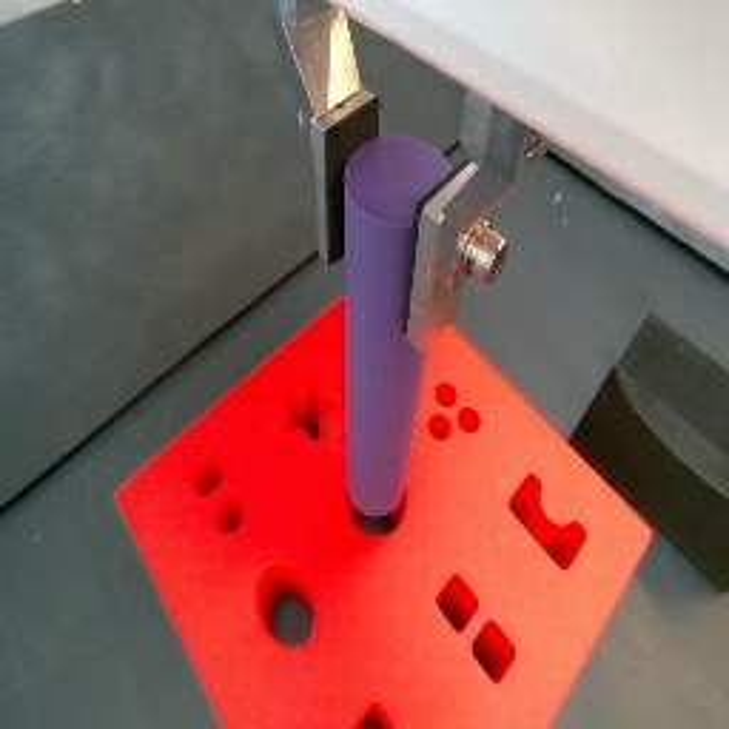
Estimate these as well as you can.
How far away from the viewer does the red block @ (x=243, y=491) sit? Report lengths in millimeters. Answer: Approximately 268 mm
Report the depth value at the long purple rod @ (x=380, y=371). Report lengths in millimeters. Answer: Approximately 161 mm
Looking at this photo, would you say the spot at (x=684, y=701) is nearer to the camera than the spot at (x=240, y=175)? Answer: Yes
Quick one: depth of the spot at (x=590, y=374)? Report lengths in millimeters. Answer: Approximately 375 mm
What depth does the camera see the spot at (x=223, y=152) at? Report lengths in millimeters. Answer: Approximately 373 mm
Between the red block @ (x=243, y=491) and the long purple rod @ (x=380, y=371), how far is it? Report lengths in millimeters. Answer: Approximately 142 mm
Let me know the depth of the spot at (x=32, y=627). Report lengths in millimeters. Answer: Approximately 278 mm
Can you estimate how far the spot at (x=590, y=374) is from the spot at (x=32, y=627)? Report lengths in millimeters. Answer: Approximately 430 mm
